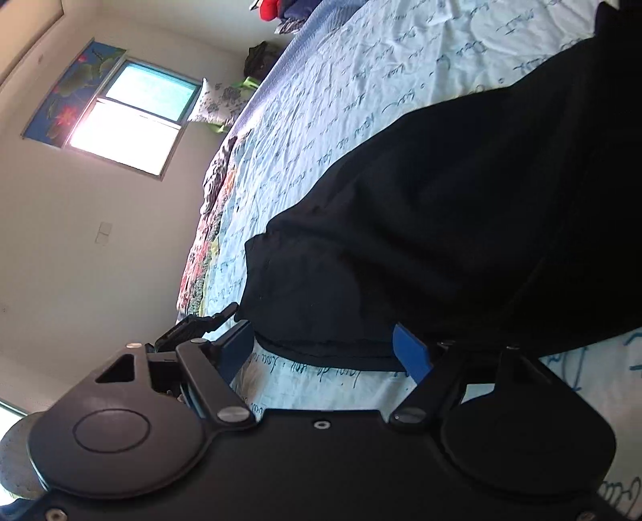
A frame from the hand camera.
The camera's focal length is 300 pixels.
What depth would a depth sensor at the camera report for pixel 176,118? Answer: about 2.25 meters
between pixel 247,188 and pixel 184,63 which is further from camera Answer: pixel 184,63
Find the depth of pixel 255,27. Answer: about 2.23 meters
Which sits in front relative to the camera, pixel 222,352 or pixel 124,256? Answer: pixel 222,352
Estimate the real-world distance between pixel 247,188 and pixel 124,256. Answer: about 1.76 meters
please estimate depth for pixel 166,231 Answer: about 2.12 meters
